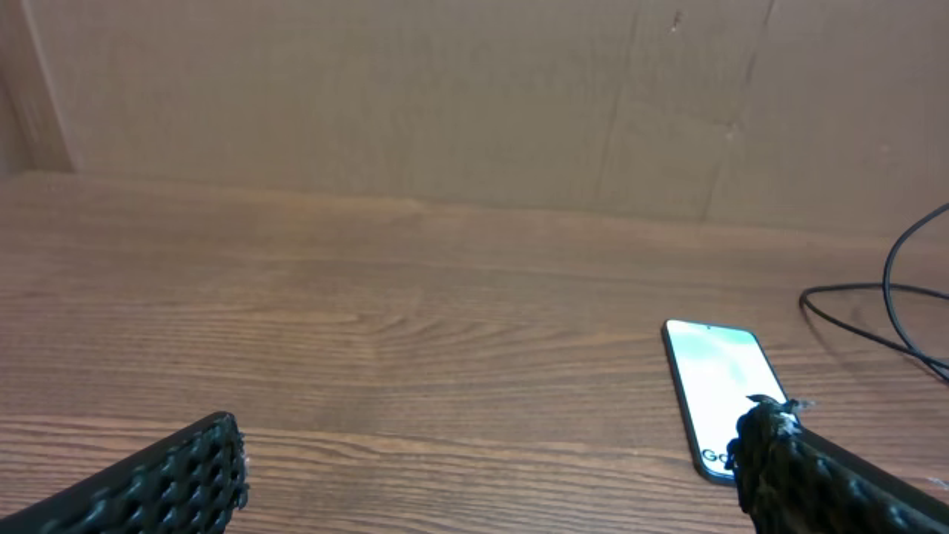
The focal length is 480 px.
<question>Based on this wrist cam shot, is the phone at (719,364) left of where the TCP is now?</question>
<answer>no</answer>
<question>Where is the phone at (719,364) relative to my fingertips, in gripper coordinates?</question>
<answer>right: 0.187 m, down: 0.155 m, forward: 0.226 m</answer>
